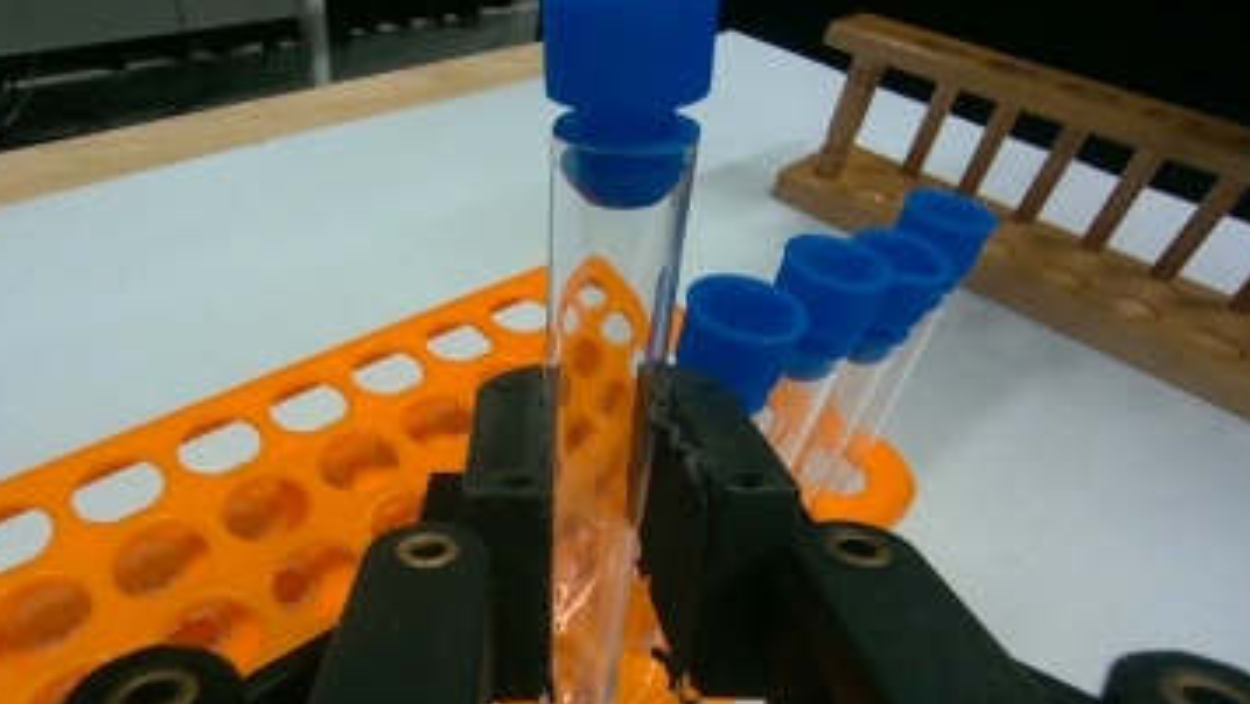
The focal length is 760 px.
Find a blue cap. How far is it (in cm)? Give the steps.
Pixel: (744, 327)
Edge pixels: (688, 309), (784, 361)
Size in the image = √((784 - 688)² + (361 - 309)²) = 109 px
Actual size ≈ 1.2 cm
Depth = focal length · actual size / size in the image = 760 · 1.2 / 109 = 8.4 cm
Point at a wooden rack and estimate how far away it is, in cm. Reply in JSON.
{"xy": [1188, 330], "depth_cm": 30.9}
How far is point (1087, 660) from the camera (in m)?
0.207
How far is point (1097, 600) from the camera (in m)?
0.223
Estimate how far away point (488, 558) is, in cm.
7.0
